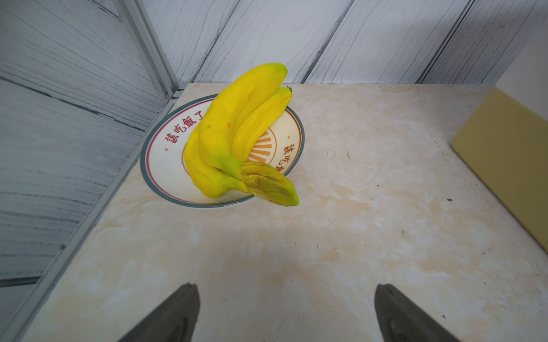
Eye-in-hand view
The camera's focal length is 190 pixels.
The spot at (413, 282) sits 165 mm from the camera.
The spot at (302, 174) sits 235 mm from the camera.
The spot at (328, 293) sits 161 mm from the camera.
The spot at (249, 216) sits 202 mm from the camera.
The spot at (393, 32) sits 320 mm from the camera.
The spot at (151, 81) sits 364 mm from the camera.
